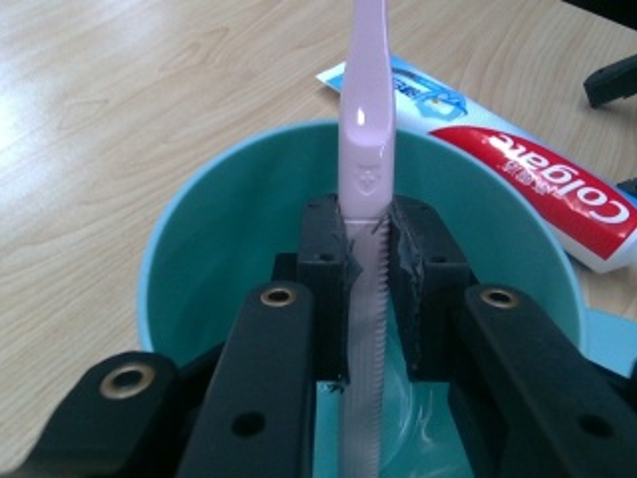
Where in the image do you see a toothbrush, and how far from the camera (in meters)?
(365, 150), 0.092 meters

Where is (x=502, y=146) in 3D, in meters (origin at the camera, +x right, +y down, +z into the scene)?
(0.092, -0.046, 0.211)

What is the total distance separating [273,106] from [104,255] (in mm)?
126

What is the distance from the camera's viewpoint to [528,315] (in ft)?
0.228

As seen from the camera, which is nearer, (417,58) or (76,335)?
(76,335)

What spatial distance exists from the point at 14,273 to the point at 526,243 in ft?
0.662

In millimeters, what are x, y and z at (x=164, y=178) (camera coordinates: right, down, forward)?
(-78, -31, 224)

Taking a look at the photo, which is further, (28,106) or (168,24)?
(168,24)

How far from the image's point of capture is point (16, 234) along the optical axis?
20.1cm

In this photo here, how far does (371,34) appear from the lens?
3.67 inches

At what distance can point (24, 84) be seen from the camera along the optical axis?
254mm

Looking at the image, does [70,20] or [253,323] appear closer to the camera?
[253,323]

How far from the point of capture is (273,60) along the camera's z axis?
0.282 m

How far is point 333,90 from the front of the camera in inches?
10.64

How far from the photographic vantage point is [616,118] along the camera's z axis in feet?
0.908

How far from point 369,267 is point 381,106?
3.8 centimetres

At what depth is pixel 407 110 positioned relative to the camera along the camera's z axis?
234mm

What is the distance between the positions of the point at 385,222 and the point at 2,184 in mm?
205

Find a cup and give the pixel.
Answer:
[213, 218]
